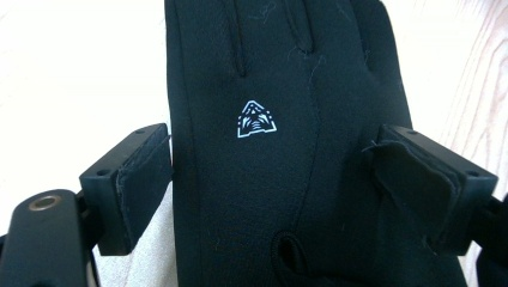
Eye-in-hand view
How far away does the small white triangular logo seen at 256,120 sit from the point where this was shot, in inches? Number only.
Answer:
4
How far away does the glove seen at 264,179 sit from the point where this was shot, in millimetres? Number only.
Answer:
101
